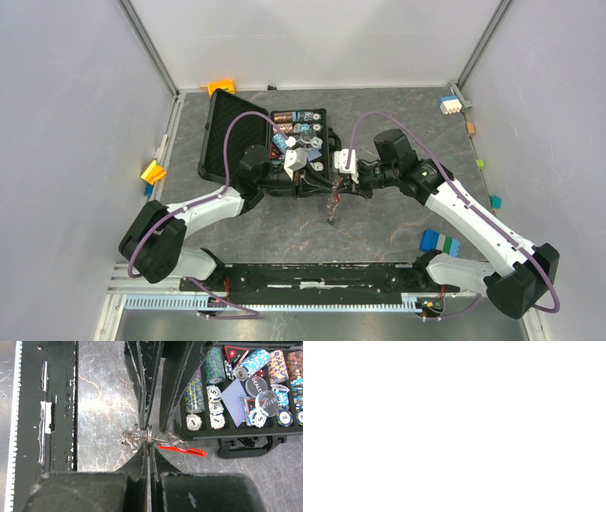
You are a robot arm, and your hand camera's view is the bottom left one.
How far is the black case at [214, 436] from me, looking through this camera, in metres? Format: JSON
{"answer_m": 0.315}

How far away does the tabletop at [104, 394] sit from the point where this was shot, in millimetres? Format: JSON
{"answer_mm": 358}

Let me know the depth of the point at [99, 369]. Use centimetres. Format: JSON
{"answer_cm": 36.4}

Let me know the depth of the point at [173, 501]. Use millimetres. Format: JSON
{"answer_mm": 30}

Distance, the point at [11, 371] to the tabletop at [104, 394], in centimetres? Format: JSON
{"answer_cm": 20.4}

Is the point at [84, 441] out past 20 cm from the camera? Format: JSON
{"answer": true}

